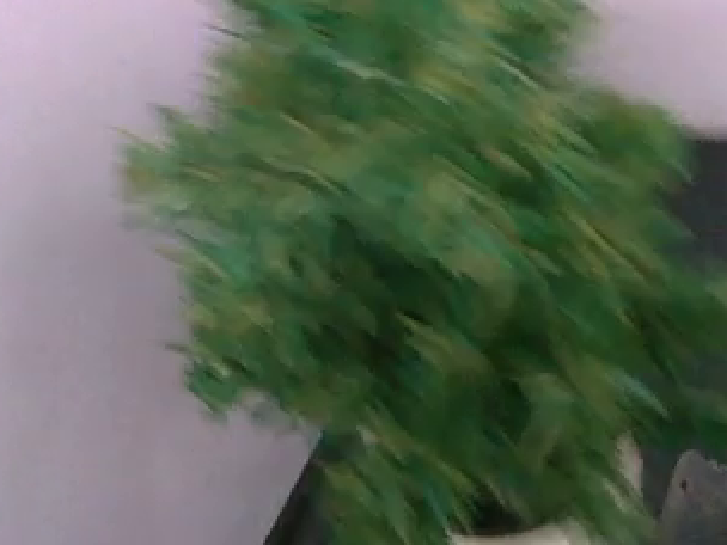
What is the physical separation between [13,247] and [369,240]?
0.162 metres

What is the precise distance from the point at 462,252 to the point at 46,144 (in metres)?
0.195

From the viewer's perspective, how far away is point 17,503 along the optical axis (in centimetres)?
37.8

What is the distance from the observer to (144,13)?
40.7 cm

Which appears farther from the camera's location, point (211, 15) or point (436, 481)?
point (211, 15)

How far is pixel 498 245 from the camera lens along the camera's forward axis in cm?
25.9

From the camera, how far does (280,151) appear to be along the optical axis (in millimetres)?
274

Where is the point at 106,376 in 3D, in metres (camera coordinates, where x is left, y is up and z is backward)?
(0.115, -0.047, -0.414)

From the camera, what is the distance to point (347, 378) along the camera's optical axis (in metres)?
0.297

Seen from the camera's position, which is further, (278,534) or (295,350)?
(278,534)

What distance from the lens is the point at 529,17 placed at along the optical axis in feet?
0.907

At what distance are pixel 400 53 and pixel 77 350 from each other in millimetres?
207

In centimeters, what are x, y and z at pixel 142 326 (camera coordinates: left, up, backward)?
(10.3, -2.5, -43.1)

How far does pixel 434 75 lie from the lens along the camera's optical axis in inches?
10.37

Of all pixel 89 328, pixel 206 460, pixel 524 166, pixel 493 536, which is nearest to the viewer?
pixel 524 166

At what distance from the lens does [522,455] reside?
305 millimetres

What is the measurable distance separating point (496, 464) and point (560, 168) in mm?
101

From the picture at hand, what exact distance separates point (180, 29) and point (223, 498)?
9.58 inches

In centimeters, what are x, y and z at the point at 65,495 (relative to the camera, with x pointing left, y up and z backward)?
(12.9, -9.7, -40.1)

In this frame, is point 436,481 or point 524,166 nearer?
point 524,166

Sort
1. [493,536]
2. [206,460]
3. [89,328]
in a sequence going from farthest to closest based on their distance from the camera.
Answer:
[206,460]
[89,328]
[493,536]

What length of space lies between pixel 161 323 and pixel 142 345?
0.051 feet

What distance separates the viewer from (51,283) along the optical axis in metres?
0.380
